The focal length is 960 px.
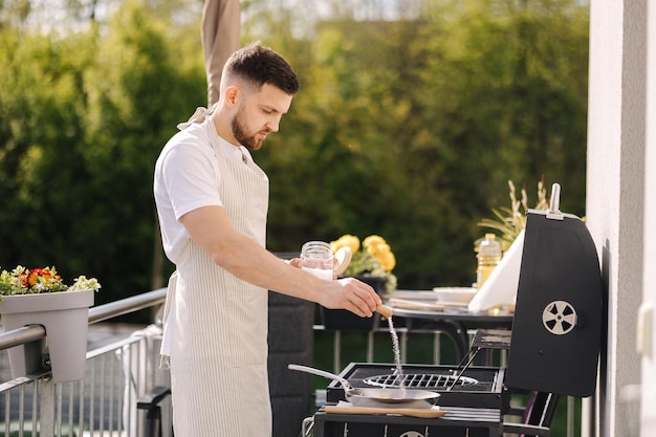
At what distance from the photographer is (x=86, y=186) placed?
13.4m

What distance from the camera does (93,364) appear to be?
3.10 meters

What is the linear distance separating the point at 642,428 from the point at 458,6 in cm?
1252

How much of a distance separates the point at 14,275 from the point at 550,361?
4.84ft

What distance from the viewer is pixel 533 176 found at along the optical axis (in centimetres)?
1289

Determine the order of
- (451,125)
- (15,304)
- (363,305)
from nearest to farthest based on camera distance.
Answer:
1. (363,305)
2. (15,304)
3. (451,125)

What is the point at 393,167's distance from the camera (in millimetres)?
13305

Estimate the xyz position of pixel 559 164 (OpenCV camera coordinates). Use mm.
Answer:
(3100, -731, 12914)

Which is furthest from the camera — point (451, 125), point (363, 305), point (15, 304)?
point (451, 125)

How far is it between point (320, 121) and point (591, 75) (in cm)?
947

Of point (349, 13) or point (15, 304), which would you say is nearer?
point (15, 304)

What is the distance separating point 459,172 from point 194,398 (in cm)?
1104

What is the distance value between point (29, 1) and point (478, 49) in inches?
284

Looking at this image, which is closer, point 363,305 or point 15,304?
point 363,305

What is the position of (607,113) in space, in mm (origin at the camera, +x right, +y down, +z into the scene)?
(775, -291, 2670)

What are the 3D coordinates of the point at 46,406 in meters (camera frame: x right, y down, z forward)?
(-0.80, 0.53, 2.73)

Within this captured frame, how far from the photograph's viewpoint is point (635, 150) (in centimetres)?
216

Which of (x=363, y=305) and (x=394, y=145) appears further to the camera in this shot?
(x=394, y=145)

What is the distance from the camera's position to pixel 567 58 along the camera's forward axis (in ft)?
44.2

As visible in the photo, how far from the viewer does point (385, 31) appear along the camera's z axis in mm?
14266

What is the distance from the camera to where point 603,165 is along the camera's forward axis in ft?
9.35

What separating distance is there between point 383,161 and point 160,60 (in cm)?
333

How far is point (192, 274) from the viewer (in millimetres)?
2373
